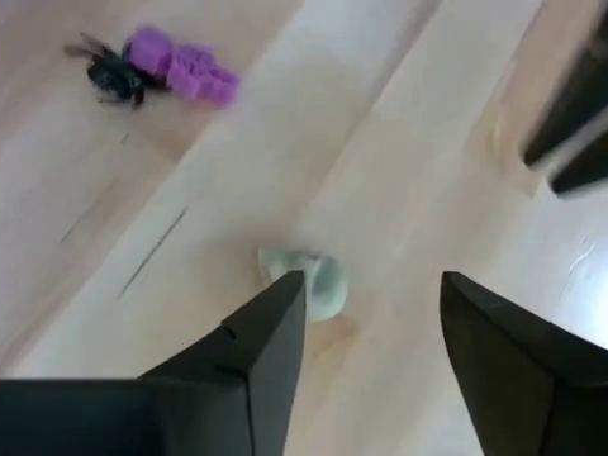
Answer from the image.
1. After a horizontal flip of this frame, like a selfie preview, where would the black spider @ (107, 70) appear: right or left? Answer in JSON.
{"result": "right"}
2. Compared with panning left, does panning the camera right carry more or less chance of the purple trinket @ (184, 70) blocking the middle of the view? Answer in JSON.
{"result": "less"}
